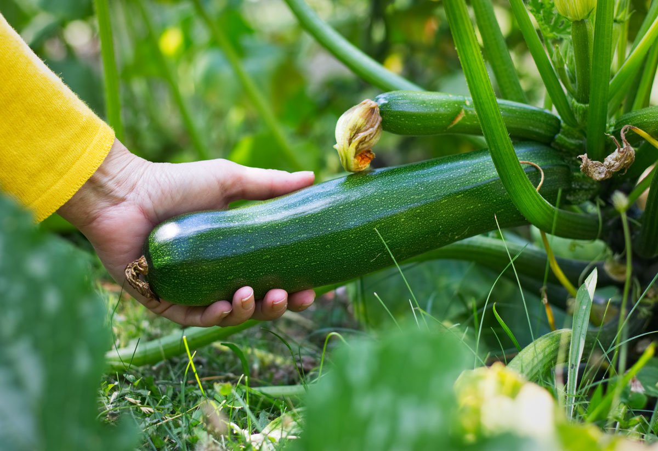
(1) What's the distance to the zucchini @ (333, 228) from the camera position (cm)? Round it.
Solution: approx. 64 centimetres
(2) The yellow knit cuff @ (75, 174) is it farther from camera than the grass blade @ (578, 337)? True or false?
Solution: true
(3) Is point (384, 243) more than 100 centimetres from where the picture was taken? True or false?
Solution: false
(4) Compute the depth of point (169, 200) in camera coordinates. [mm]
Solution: approx. 694 millimetres
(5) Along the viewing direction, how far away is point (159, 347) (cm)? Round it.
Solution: approx. 69 centimetres
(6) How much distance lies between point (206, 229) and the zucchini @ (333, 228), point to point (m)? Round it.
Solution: approx. 0.08 metres
